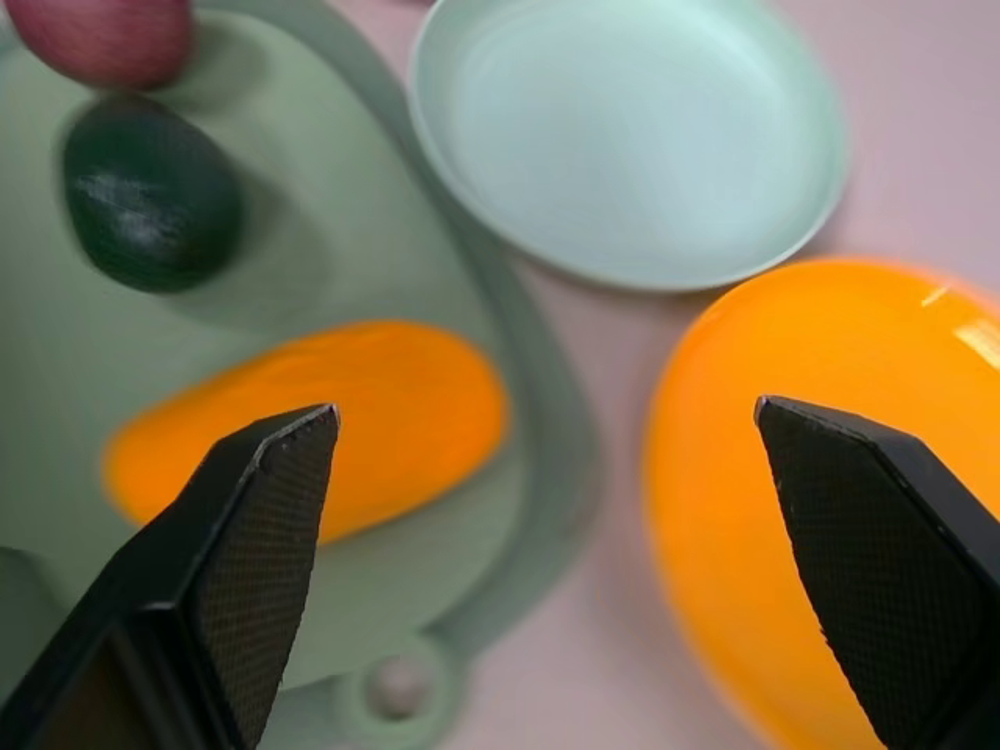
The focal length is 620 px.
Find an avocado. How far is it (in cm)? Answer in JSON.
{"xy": [153, 202], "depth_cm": 18.9}
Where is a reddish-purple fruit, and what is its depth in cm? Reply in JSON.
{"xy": [102, 42], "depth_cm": 22.0}
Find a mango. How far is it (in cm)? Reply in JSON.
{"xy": [422, 399], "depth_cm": 17.3}
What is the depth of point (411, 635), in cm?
19.3
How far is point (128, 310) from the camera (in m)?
0.22
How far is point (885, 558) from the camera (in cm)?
7.0
